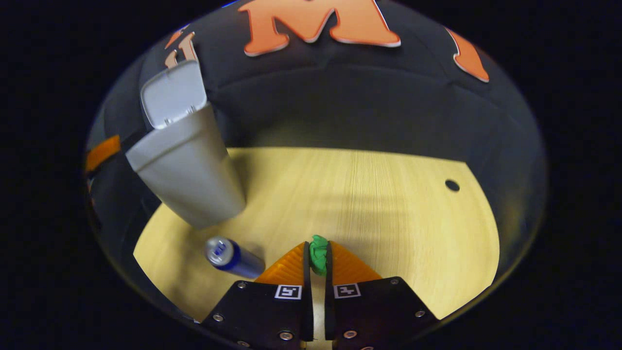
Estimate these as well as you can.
Operator: Looking at this photo, what's the depth of point [296, 81], in centimeters?
Robot: 36.5
Operator: Which object lies further away from the lens, point [340, 109] or point [395, 243]?
Robot: point [340, 109]
Operator: How far away does point [384, 211] sit from the point where this was shot, in centimeters?
Robot: 33.2
Operator: Given point [406, 128] and point [327, 221], return the one closer to the camera.
Robot: point [327, 221]
Operator: distance from camera to point [428, 219], in centimeters?
Robot: 28.6
Operator: Straight-line distance, point [406, 128] to point [340, 109], in centimeters?
Robot: 22.4
Operator: Quick check: how far is point [384, 211] from point [428, 219], in centimeters?
Robot: 11.9
Operator: Please give distance of point [395, 243] from point [327, 221]. Answer in centimeters.
Robot: 16.0
